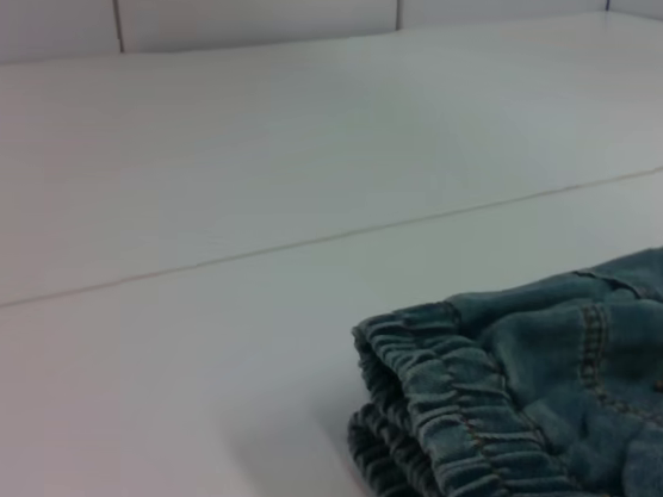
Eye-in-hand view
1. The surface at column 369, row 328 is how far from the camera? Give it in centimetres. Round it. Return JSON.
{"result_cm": 28}
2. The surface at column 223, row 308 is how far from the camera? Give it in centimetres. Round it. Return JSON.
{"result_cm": 38}
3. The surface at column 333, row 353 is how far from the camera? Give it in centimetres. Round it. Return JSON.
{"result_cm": 34}
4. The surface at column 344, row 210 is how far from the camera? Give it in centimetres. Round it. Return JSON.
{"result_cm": 50}
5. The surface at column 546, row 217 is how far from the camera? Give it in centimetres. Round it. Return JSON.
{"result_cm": 48}
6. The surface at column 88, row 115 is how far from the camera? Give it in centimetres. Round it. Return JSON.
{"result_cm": 70}
